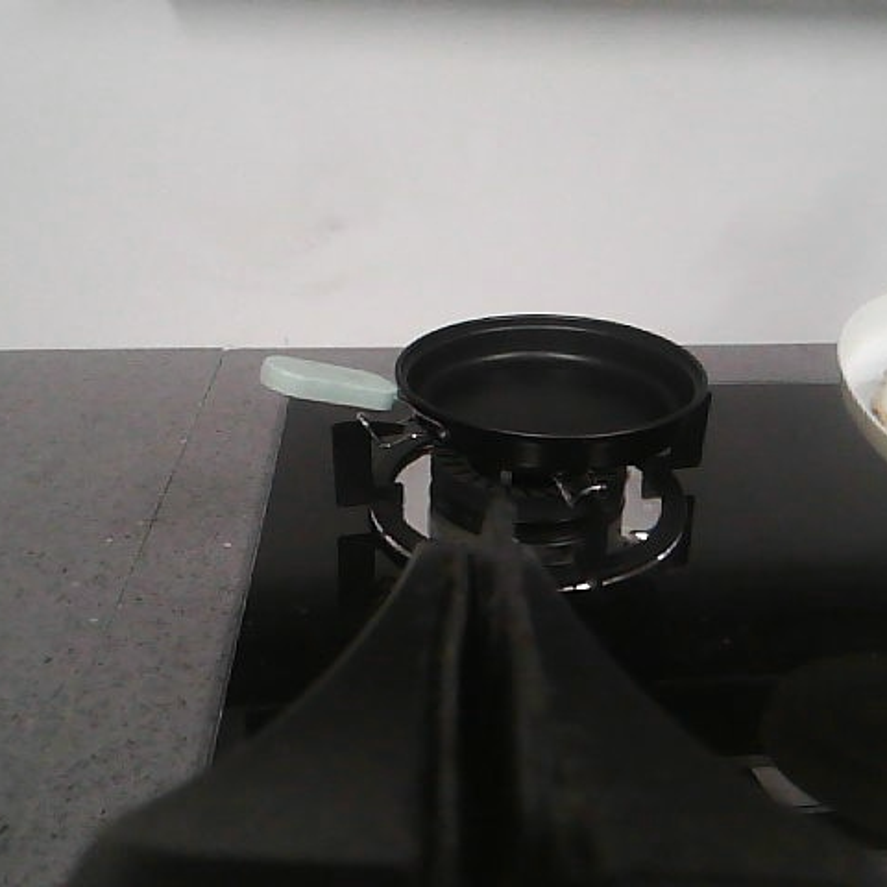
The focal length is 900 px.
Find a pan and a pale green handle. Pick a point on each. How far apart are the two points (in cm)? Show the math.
Pan: pixel (529, 392), depth ≈ 53.3 cm
Pale green handle: pixel (328, 383), depth ≈ 39.8 cm
Gap across the image ≈ 9.5 cm
Depth gap = 53.3 - 39.8 = 13.5 cm
Straight-line distance = sqrt(gap across the image^2 + depth gap^2) = sqrt(9.5^2 + 13.5^2) = 16.5 cm
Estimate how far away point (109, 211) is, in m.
0.691
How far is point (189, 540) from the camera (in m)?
0.487
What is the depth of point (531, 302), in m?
0.761
